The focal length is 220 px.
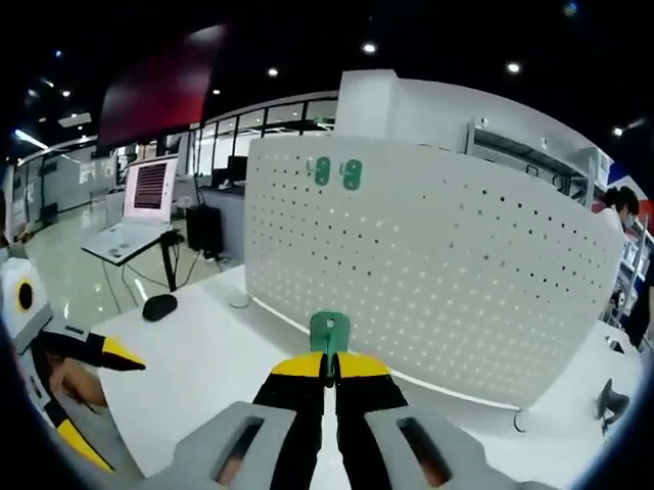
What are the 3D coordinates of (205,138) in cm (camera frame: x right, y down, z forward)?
(-348.6, -320.5, 469.3)

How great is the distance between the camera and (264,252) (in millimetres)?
433

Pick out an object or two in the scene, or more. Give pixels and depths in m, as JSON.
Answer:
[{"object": "green hook", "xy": [329, 332], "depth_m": 0.131}, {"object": "white pegboard", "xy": [439, 276], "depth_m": 0.263}]

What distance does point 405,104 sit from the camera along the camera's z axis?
213.3cm

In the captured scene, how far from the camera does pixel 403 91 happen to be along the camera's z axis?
2.084 meters

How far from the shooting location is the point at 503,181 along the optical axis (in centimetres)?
18.8

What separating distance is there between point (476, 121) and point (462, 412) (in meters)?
2.159

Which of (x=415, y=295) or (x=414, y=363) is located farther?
(x=414, y=363)

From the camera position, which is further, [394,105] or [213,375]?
[394,105]

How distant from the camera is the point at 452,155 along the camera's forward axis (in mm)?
215

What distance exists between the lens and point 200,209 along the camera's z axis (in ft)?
7.019

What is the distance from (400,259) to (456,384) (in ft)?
0.834

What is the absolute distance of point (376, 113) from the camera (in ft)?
7.024

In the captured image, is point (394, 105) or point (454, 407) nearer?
point (454, 407)

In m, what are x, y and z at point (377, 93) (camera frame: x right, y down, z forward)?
(0.568, -1.924, 2.044)

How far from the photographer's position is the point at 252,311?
1.509 feet

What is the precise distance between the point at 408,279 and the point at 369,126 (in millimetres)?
2506

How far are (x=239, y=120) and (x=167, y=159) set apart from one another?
4.892 meters
